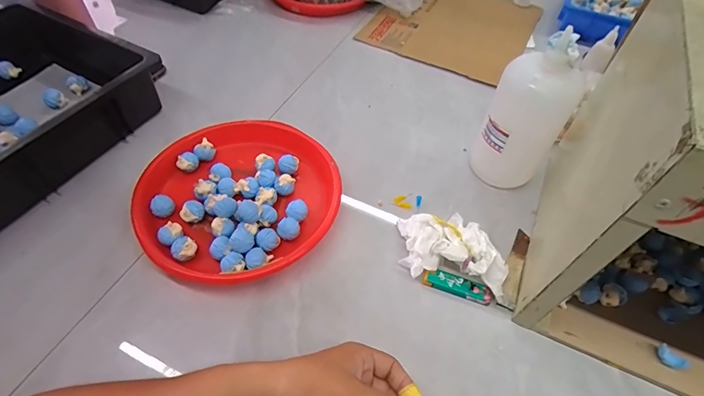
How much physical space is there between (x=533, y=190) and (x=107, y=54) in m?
0.724

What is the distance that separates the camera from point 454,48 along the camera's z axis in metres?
0.805

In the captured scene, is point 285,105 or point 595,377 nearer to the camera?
point 595,377

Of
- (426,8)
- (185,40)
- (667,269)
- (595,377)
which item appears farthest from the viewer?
(426,8)

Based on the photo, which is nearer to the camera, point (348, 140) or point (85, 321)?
point (85, 321)

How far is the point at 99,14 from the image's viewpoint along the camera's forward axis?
816 millimetres

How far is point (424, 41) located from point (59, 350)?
76.0 cm

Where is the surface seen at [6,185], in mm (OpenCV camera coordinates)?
(-397, -14, 450)

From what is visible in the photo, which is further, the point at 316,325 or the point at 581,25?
the point at 581,25

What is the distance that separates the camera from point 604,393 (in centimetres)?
39.5

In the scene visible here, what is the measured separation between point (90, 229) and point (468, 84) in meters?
0.608

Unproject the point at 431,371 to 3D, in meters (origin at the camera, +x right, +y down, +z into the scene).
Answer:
(0.083, 0.182, 0.409)

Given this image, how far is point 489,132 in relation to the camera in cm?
50.7

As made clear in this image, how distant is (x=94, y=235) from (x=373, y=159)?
1.225 ft

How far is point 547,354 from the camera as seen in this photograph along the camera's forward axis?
418mm

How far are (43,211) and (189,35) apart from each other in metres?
0.444

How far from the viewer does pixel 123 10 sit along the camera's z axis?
2.698 feet

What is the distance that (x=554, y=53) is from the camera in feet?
1.413

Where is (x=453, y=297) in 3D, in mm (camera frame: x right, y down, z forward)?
(117, 116, 455)

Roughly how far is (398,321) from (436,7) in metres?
0.713

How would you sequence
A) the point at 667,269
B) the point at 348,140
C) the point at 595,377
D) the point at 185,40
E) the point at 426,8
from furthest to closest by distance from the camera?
the point at 426,8 → the point at 185,40 → the point at 348,140 → the point at 667,269 → the point at 595,377

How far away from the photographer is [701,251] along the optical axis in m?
0.471

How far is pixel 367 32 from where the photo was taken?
2.575ft
